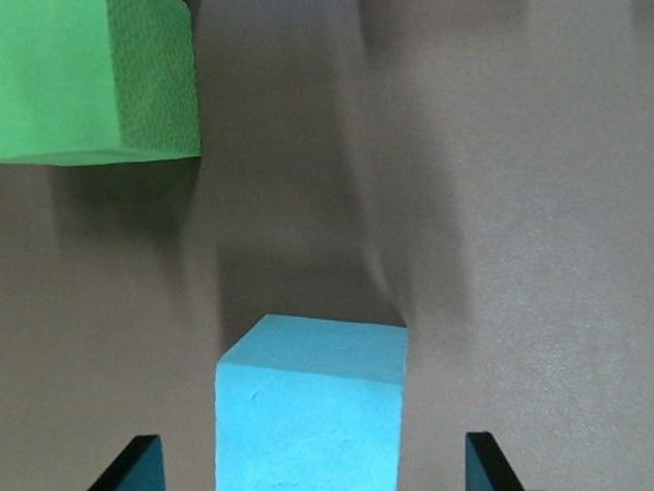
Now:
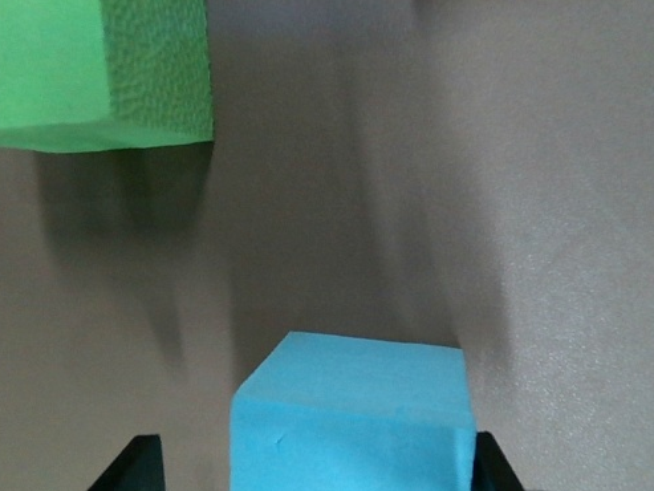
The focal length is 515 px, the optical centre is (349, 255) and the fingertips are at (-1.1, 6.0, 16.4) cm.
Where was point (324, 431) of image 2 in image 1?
[289, 388]
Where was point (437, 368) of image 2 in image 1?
[381, 341]
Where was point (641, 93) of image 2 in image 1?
[547, 120]
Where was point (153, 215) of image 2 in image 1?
[149, 217]
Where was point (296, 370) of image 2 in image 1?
[269, 343]
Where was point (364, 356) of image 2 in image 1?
[324, 333]
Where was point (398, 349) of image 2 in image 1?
[352, 328]
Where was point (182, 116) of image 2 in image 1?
[174, 138]
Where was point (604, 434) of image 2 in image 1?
[523, 396]
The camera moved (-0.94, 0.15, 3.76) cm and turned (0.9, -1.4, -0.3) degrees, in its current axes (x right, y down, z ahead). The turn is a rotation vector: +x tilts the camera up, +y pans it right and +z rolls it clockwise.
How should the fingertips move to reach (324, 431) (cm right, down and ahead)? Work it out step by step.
Match in image 1: (289, 388)
Lens distortion: small
Without the rotation = (289, 388) rotated by (-0.9, 1.4, 0.3) degrees = (301, 396)
Disparity in y = 396 - 431 = -35 px
Pixels from centre = 396 - 255 = 141 px
Depth = (focal length · move down - pixels from centre · move ahead) / disparity = (515 · 0.15 - 141 · 3.76) / (-35) = (77.25 - 530.16) / (-35) = -452.91 / (-35) = 12.9 cm
Right of the camera = (x - centre x) · depth / focal length = (324 - 349) · 12.9 / 515 = -0.6 cm
Down from the camera = (y - centre y) · depth / focal length = (431 - 255) · 12.9 / 515 = 4.4 cm
Offset = (right, down, depth) - fingertips = (-0.6, 4.4, 12.9) - (-1.1, 6.0, 16.4) = (0.5, -1.6, -3.5) cm
Is that point where the fingertips would close? no
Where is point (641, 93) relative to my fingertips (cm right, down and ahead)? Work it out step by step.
Match in image 1: (547, 120)
Lens distortion: small
Without the rotation = (547, 120) rotated by (-0.9, 1.4, 0.3) degrees = (561, 128)
Disparity in x = 561 - 641 = -80 px
Pixels from centre = 561 - 349 = 212 px
Depth = (focal length · move right - pixels from centre · move ahead) / disparity = (515 · (-0.94) - 212 · 3.76) / (-80) = (-484.1 - 797.12) / (-80) = -1281.22 / (-80) = 16.0 cm
Right of the camera = (x - centre x) · depth / focal length = (641 - 349) · 16.0 / 515 = 9.1 cm
Down from the camera = (y - centre y) · depth / focal length = (93 - 255) · 16.0 / 515 = -5.0 cm
Offset = (right, down, depth) - fingertips = (9.1, -5.0, 16.0) - (-1.1, 6.0, 16.4) = (10.2, -11.0, -0.4) cm
Is that point where the fingertips would close? no
